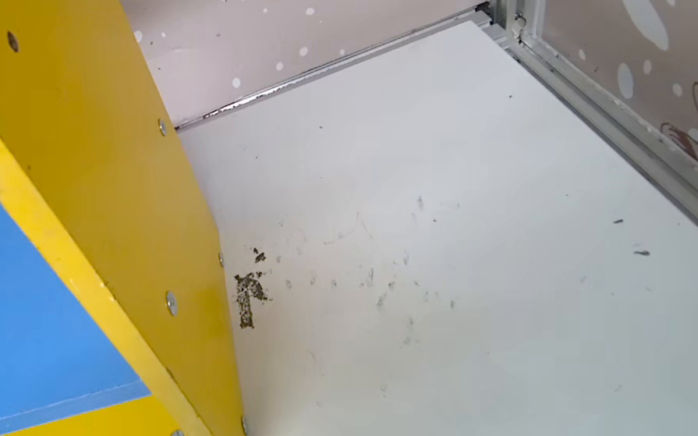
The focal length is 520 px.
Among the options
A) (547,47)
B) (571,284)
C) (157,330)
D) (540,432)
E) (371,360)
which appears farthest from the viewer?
(547,47)

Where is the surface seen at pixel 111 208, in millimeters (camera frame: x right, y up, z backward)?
(-89, 3, -183)

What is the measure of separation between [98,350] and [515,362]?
0.246m

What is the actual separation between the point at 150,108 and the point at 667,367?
318 millimetres

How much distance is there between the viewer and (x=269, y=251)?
423 mm

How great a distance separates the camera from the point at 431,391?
0.345 meters

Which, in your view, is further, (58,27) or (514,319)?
(514,319)

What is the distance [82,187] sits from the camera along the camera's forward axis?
0.159 meters

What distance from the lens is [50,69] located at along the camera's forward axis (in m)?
0.154

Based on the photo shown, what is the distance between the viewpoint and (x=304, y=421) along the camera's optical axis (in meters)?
0.338

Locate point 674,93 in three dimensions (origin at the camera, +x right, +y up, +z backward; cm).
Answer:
(23.6, 9.0, -48.4)

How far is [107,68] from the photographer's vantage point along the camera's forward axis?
22.6 cm

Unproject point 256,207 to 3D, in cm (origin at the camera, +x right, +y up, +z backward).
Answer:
(-8.3, 0.9, -45.5)

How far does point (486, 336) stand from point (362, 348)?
0.075 m

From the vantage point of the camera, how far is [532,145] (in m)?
0.462

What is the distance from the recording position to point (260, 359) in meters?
0.365

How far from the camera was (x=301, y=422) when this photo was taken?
1.104 ft

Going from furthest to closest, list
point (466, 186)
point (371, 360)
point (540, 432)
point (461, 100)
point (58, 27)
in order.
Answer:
point (461, 100) > point (466, 186) > point (371, 360) > point (540, 432) > point (58, 27)

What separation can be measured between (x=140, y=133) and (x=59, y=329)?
0.334ft

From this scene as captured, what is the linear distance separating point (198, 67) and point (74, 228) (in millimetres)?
440

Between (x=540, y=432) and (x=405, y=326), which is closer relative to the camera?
(x=540, y=432)

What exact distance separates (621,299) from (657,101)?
0.670ft

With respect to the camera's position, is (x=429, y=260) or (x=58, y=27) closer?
(x=58, y=27)
